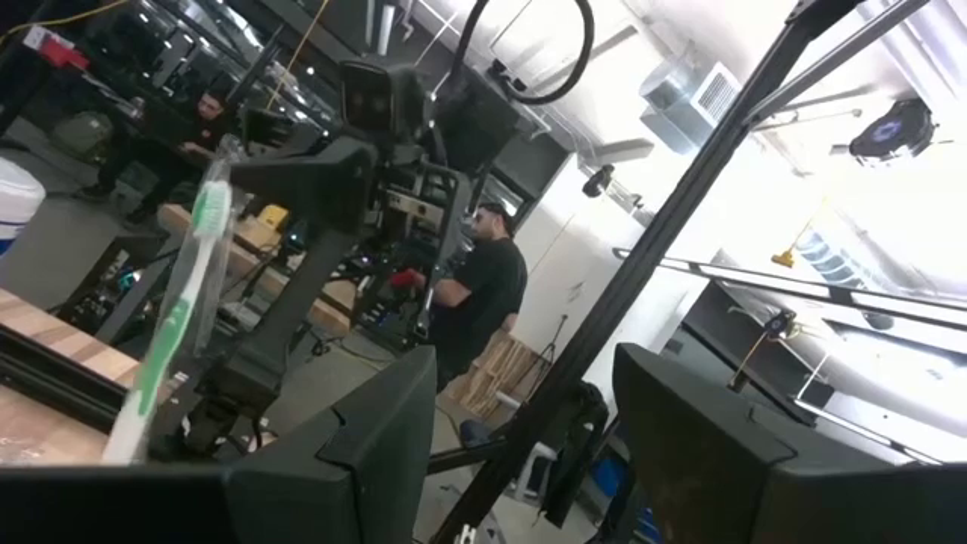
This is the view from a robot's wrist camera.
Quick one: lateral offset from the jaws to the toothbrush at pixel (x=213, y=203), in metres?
Should be 0.151 metres left.
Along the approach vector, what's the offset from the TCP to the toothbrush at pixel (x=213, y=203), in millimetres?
That'd be 151 millimetres.
